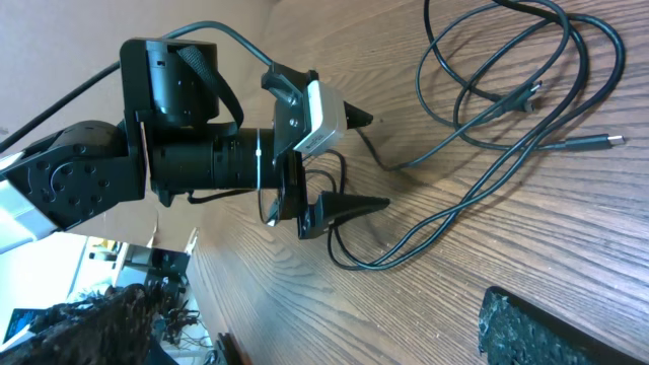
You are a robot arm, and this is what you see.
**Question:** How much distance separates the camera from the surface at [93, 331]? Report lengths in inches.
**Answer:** I'd say 3 inches.

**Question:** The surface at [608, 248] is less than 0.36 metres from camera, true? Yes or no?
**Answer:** yes

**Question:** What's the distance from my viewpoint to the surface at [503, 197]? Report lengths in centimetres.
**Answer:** Around 26 centimetres.

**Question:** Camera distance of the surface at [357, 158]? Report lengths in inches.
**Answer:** 17 inches from the camera.

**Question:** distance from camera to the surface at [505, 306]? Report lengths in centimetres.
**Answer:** 8 centimetres, roughly.

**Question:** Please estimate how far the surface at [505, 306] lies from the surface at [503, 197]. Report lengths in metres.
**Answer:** Straight line: 0.21 metres.

